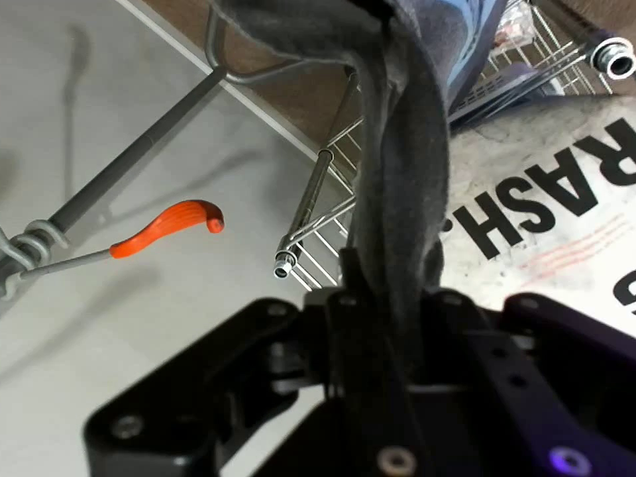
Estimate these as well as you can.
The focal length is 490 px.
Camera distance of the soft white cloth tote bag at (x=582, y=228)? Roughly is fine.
approximately 0.42m
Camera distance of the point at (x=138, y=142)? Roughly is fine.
approximately 0.80m
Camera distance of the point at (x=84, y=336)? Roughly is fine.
approximately 0.70m
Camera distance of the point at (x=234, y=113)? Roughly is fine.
approximately 1.36m
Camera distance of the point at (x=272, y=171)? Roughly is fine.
approximately 1.31m
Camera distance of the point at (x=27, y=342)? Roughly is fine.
approximately 0.65m
